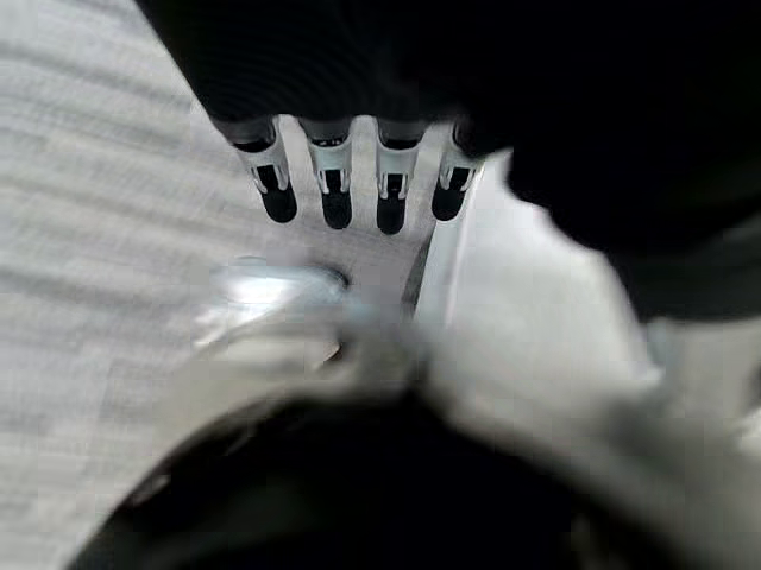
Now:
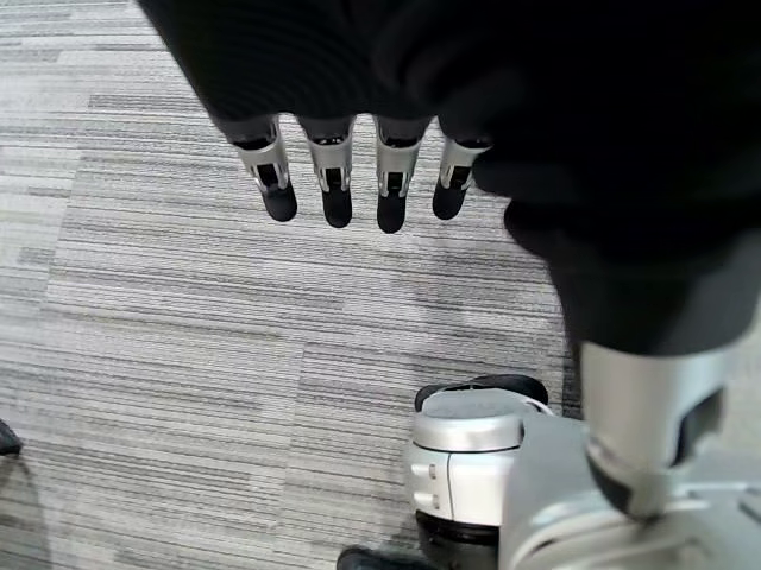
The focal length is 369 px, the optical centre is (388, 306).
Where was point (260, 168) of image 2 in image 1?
on the gripper
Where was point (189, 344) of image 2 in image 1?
out of view
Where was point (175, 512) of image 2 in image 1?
out of view
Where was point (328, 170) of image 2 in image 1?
on the gripper
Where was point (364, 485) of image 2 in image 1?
hidden
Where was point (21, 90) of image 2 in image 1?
out of view
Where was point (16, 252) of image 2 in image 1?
out of view
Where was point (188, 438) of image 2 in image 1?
out of view
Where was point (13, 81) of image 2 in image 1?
out of view
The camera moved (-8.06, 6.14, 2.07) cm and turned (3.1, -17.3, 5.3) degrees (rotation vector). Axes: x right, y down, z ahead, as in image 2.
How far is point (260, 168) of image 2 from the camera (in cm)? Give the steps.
Match in image 1: it moves with the camera, so can't triangulate
Depth by eye ≈ 13.6 cm
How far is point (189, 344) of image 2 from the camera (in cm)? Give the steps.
Match in image 1: out of view, so can't triangulate
Depth by eye ≈ 63.1 cm
